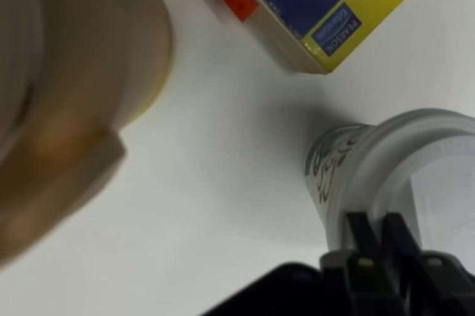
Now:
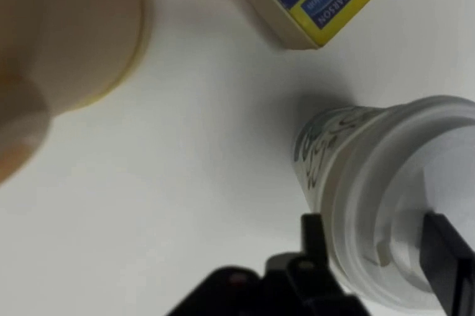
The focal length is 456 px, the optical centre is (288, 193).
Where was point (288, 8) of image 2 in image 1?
[299, 38]
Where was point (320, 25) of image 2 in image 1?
[328, 53]
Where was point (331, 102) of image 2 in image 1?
[338, 120]
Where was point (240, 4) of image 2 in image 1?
[254, 32]
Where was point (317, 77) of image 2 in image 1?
[325, 98]
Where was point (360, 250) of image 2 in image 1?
hidden
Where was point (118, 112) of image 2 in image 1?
[141, 133]
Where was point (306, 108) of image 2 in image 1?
[315, 126]
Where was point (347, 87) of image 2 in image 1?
[353, 107]
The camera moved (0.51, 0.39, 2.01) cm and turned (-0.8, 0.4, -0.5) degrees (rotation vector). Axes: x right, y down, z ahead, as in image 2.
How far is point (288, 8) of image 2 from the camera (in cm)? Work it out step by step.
Same point in image 1: (299, 38)
Lens distortion: small
Corrected for the turn = (299, 38) rotated by (0.8, -0.4, 0.5) degrees = (297, 31)
Shift in y = 31 - 8 = 23 px
Pixels from centre = 31 - 193 = -162 px
Depth = (focal length * move down - pixels from centre * move ahead) / shift = (456 * 0.39 - (-162) * 2.01) / 23 = (177.84 - (-325.62)) / 23 = 503.46 / 23 = 21.9 cm
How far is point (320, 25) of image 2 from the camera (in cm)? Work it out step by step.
Same point in image 1: (328, 53)
Lens distortion: small
Corrected for the turn = (328, 53) rotated by (0.8, -0.4, 0.5) degrees = (326, 46)
Shift in y = 46 - 25 = 21 px
Pixels from centre = 46 - 193 = -147 px
Depth = (focal length * move down - pixels from centre * move ahead) / shift = (456 * 0.39 - (-147) * 2.01) / 21 = (177.84 - (-295.47)) / 21 = 473.31 / 21 = 22.5 cm
